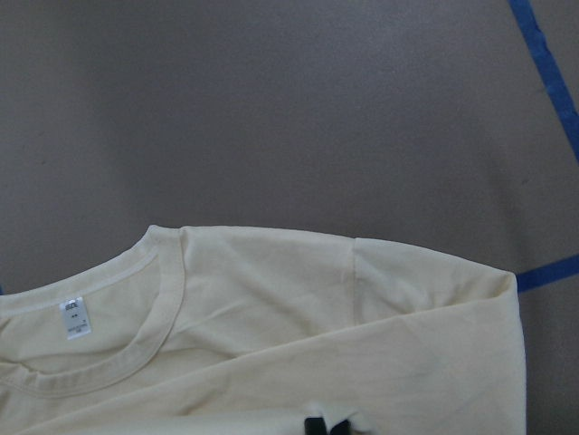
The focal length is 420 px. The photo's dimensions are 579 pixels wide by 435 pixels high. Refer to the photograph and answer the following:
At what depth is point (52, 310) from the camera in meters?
0.30

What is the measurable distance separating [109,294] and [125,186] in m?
0.07

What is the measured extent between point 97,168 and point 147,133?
4.5 centimetres

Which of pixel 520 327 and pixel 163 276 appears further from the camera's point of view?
pixel 163 276

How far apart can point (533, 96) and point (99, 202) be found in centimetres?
28.3

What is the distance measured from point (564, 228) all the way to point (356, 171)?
0.12 meters

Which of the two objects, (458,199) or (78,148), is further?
(78,148)

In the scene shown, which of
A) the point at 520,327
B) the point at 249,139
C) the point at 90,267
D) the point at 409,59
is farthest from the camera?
the point at 90,267

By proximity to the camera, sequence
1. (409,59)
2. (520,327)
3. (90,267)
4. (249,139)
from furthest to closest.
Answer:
1. (90,267)
2. (249,139)
3. (409,59)
4. (520,327)

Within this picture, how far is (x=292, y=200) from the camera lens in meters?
0.26

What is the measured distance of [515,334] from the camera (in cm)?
22.8

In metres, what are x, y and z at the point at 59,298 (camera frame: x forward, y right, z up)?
(0.297, -0.165, -0.059)

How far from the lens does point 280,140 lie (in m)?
0.27

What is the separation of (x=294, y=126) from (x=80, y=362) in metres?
0.22

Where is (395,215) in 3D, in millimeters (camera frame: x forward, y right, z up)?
(250, 63, 1)

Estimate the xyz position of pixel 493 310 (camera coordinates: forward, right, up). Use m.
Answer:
(0.224, 0.109, -0.050)

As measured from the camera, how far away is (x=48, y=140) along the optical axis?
0.30 m

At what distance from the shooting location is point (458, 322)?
0.23 m

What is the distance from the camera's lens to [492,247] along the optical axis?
24.0cm

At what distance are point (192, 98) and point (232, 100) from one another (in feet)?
0.09

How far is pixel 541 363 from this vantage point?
23.5 centimetres

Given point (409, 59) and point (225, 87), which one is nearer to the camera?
point (409, 59)

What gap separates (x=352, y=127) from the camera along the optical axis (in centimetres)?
25.6
